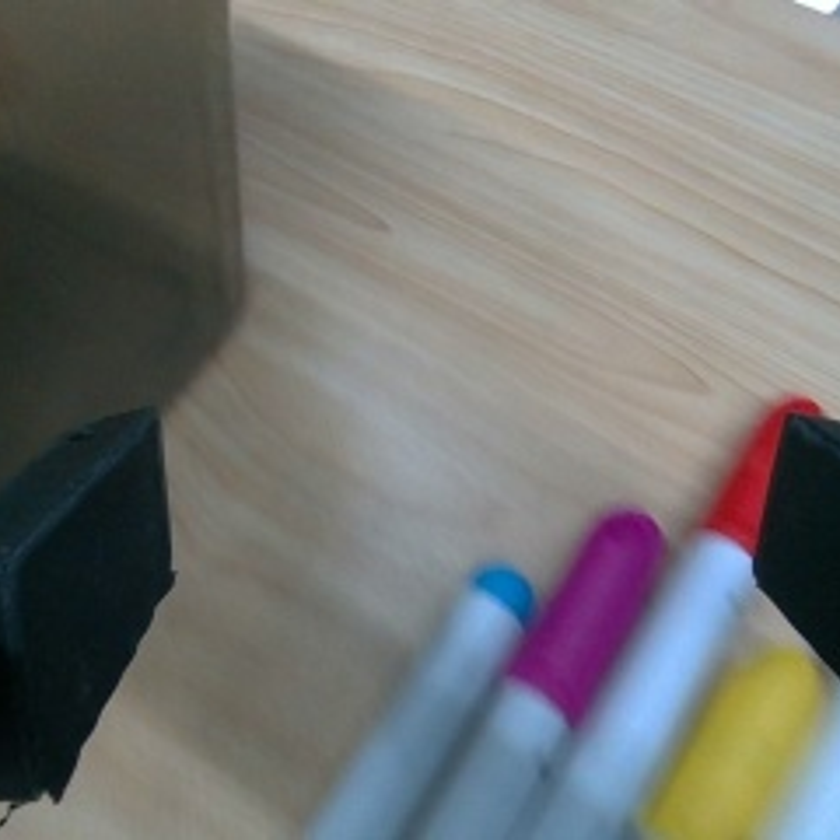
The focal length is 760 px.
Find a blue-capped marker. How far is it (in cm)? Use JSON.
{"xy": [400, 761], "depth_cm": 13.5}
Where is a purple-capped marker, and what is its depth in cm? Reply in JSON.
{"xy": [582, 628], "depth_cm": 14.6}
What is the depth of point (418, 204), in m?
0.228
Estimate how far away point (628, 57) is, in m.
0.267
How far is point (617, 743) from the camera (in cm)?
13.7
